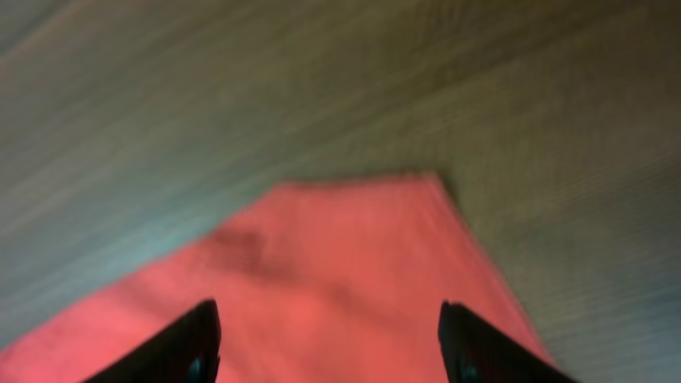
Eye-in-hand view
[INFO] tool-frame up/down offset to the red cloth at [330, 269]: 6 cm down
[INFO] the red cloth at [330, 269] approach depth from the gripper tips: 10 cm
